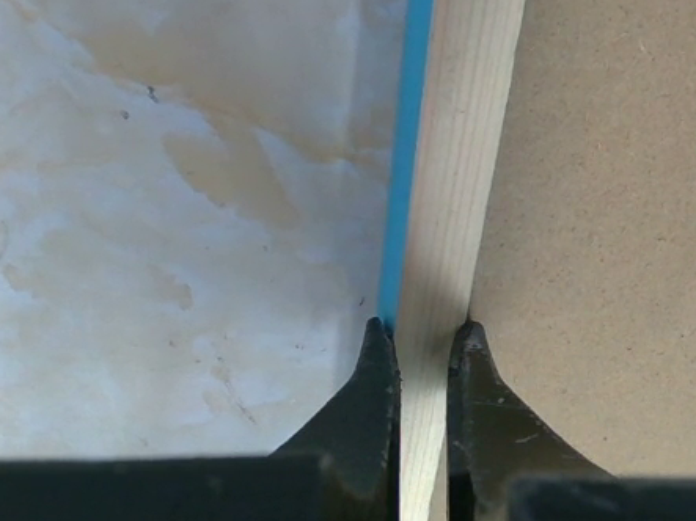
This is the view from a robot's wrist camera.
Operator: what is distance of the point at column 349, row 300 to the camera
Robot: 15.5 centimetres
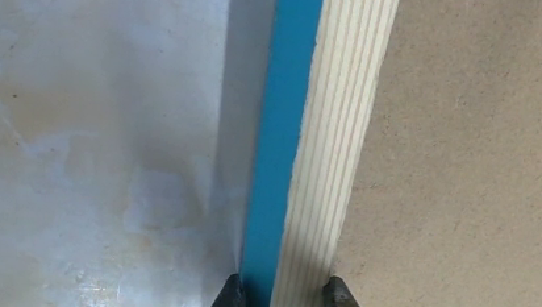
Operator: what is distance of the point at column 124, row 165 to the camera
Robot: 12.2 centimetres
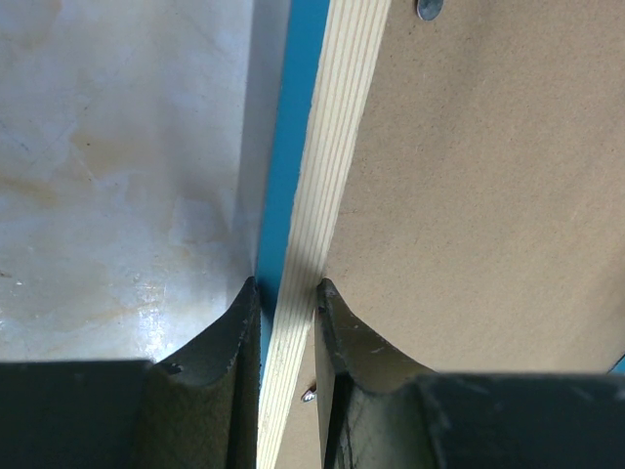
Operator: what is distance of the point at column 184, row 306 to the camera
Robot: 14.6 centimetres
